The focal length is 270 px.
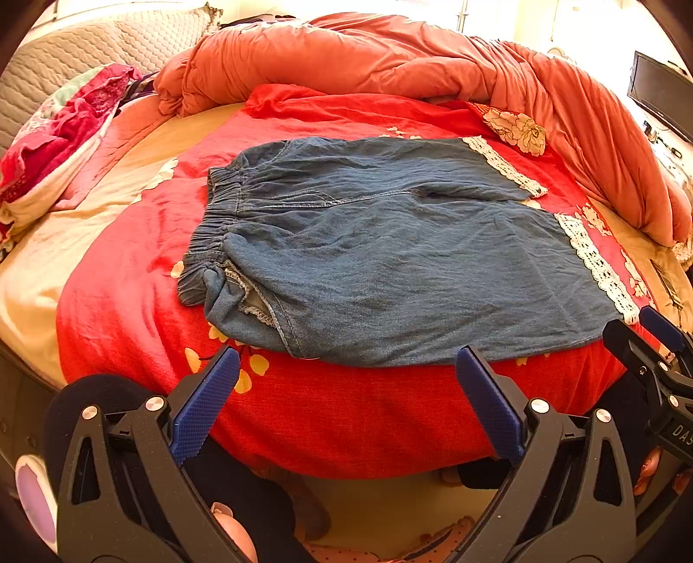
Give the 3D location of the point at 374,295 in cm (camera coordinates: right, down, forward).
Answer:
(1.9, 1.2, 17.9)

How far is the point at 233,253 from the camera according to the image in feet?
0.58

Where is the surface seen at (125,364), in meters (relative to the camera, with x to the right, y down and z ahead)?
(-0.168, 0.067, 0.144)

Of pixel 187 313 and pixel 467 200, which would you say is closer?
pixel 187 313

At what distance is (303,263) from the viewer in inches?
7.72

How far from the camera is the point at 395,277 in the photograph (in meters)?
0.20

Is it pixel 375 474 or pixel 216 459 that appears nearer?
pixel 216 459

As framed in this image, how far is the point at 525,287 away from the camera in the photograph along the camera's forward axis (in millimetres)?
202

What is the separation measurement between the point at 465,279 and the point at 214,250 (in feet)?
0.66

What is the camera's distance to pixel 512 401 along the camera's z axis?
66mm

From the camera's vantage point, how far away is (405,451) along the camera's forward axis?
0.16m

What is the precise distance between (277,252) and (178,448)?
16.5 cm

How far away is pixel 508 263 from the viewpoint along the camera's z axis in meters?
0.22

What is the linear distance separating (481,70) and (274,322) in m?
0.70

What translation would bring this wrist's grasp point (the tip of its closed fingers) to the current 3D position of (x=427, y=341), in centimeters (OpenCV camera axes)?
(5.4, 0.7, 3.5)

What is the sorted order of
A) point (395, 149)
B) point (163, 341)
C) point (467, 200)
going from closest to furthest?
point (163, 341), point (467, 200), point (395, 149)

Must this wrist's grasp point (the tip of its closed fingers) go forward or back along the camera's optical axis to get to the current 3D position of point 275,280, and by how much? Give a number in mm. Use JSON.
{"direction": "forward", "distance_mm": 32}

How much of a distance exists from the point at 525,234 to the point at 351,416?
274 millimetres

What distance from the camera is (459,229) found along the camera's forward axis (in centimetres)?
26.0

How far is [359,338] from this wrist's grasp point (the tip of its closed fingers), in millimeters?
27

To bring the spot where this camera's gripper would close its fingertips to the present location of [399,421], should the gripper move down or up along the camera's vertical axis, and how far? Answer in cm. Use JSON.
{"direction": "down", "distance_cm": 6.1}

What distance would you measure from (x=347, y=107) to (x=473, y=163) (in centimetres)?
29.3

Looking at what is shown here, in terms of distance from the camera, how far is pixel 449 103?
1.724 feet

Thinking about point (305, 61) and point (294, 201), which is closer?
point (294, 201)

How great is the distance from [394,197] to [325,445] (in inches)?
9.42

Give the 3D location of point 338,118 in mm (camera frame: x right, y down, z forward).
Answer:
(-14, -334, 491)

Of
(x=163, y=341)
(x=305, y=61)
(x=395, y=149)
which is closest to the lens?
(x=163, y=341)
